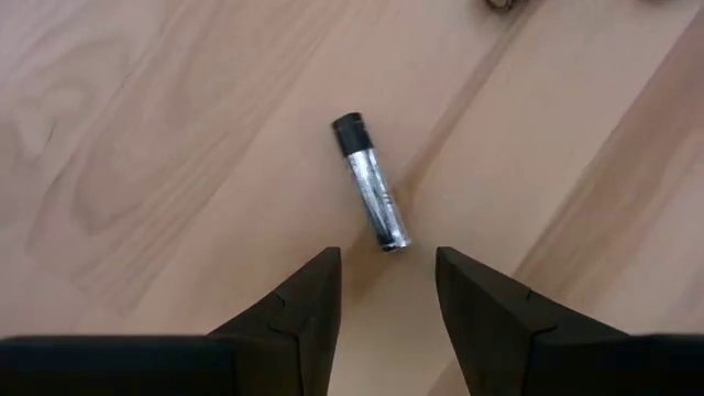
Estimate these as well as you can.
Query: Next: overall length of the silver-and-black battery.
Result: 4.3 cm
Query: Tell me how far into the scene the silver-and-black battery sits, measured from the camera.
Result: 10.8 cm
